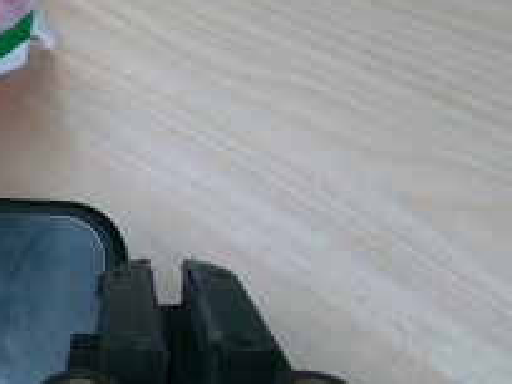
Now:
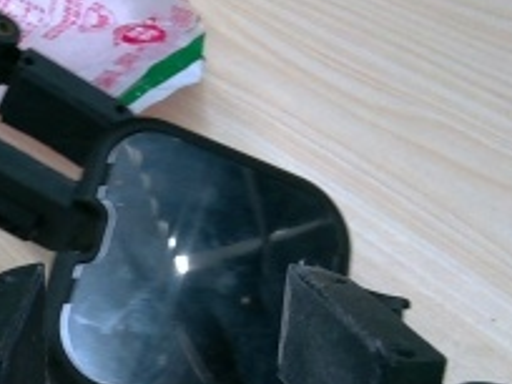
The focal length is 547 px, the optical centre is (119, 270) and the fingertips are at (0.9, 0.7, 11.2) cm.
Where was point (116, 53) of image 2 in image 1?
out of view
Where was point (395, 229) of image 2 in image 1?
[261, 208]
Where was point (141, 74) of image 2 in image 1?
out of view
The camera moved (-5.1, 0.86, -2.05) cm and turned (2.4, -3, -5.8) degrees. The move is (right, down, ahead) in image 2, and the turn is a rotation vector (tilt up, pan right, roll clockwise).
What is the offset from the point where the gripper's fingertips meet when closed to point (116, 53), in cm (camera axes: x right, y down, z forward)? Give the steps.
In image 1: out of view, so can't triangulate
Estimated depth ≈ 25.1 cm
Right of the camera = (x − centre x) × depth ÷ focal length = (116 − 119) × 25.1 ÷ 547 = -0.1 cm
Down from the camera = (y − centre y) × depth ÷ focal length = (53 − 270) × 25.1 ÷ 547 = -10.0 cm
From the fingertips = (right, down, depth) − fingertips = (-0.1, -10.0, 25.1) − (0.9, 0.7, 11.2) = (-1.0, -10.7, 13.9) cm
Is that point where the fingertips would close? no
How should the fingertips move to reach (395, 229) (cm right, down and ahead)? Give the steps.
In image 1: (261, 208)
Lens distortion: small
With the camera's turn undone = (261, 208) rotated by (-2.4, 3, 5.8) degrees = (296, 247)
Disparity in x = 296 − 395 = -99 px
Pixels from centre = 296 − 119 = 177 px
Depth = (focal length × move right − pixels from centre × move ahead) ÷ disparity = (547 × (-5.1) − 177 × (-2.05)) ÷ (-99) = (-2789.7 − (-362.85)) ÷ (-99) = -2426.85 ÷ (-99) = 24.5 cm
Right of the camera = (x − centre x) × depth ÷ focal length = (395 − 119) × 24.5 ÷ 547 = 12.4 cm
Down from the camera = (y − centre y) × depth ÷ focal length = (229 − 270) × 24.5 ÷ 547 = -1.8 cm
From the fingertips = (right, down, depth) − fingertips = (12.4, -1.8, 24.5) − (0.9, 0.7, 11.2) = (11.5, -2.5, 13.3) cm
Is that point where the fingertips would close? no
